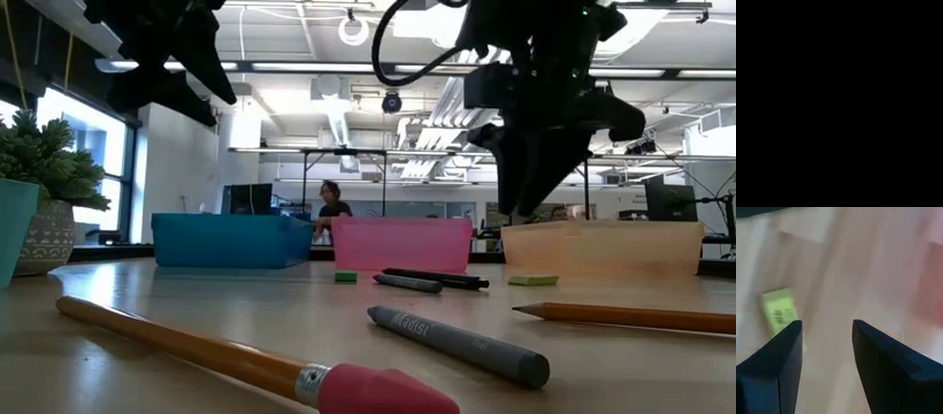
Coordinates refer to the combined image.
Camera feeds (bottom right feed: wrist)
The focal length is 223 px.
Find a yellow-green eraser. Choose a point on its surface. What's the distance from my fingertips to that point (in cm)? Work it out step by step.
Where the fingertips would meet: at (831, 329), depth ~ 10.9 cm
Yellow-green eraser: at (778, 310), depth ~ 16.6 cm
Forward = object depth - fingertip depth = 16.6 - 10.9 = 5.7 cm
Right of the fingertips ~ -3.4 cm
Down from the fingertips ~ -0.4 cm
Total distance = sqrt(forward**2 + right**2 + down**2) = sqrt(5.7**2 + (-3.4)**2 + (-0.4)**2) = 6.6 cm
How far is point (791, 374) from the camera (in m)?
0.071
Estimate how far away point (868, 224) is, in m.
0.179
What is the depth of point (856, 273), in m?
0.181
